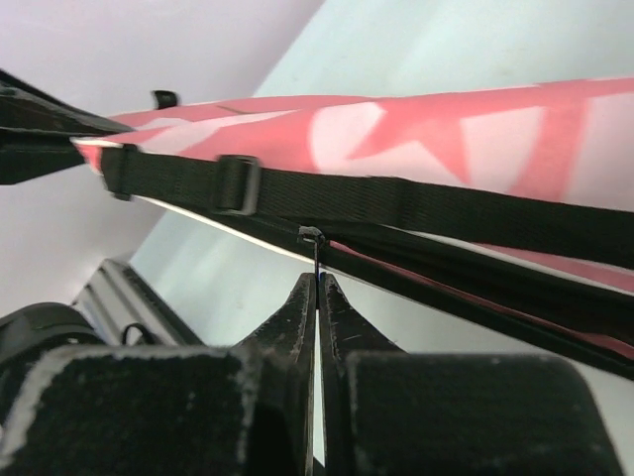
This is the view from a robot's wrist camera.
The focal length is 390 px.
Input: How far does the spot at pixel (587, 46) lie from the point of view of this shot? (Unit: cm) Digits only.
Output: 28.5
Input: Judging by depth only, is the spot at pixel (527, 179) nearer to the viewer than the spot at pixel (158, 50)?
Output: yes
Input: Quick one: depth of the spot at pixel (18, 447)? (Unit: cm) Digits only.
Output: 2.9
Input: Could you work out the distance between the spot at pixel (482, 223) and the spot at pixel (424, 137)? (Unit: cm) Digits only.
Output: 4.4
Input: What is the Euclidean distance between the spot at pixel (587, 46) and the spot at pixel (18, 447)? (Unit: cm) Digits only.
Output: 37.5
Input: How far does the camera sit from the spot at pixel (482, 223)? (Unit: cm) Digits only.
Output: 12.3
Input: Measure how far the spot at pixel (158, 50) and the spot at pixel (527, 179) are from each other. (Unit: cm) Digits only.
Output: 54.1
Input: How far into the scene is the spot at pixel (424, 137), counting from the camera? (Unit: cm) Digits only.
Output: 14.8
